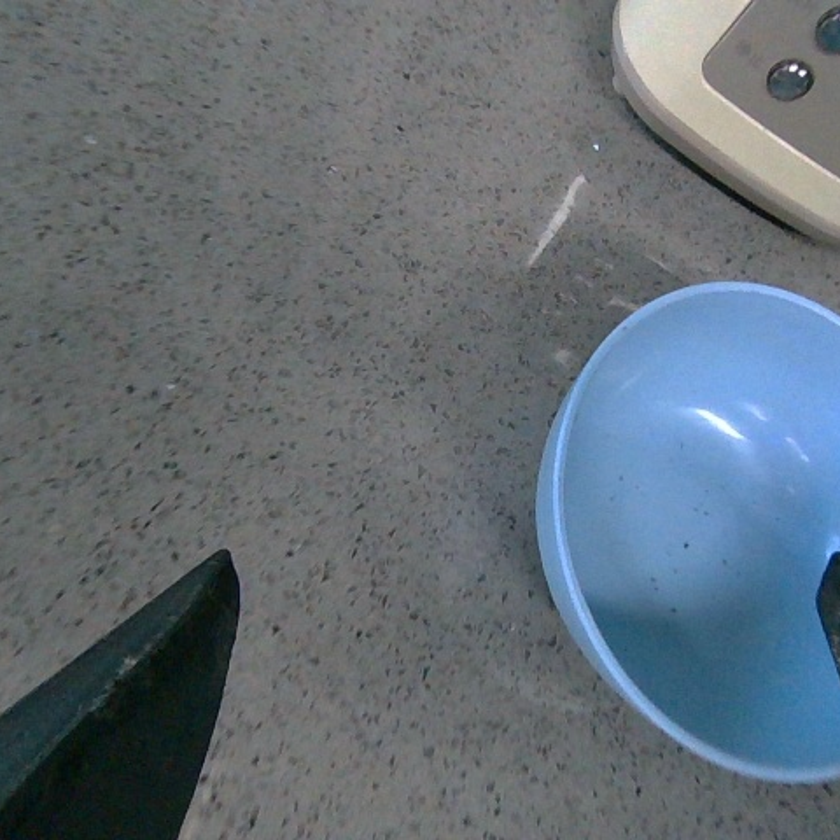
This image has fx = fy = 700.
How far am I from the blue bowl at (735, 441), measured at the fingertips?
6.5 in
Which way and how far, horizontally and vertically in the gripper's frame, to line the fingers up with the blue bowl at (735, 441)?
right by 3.5 in; down by 2.2 in
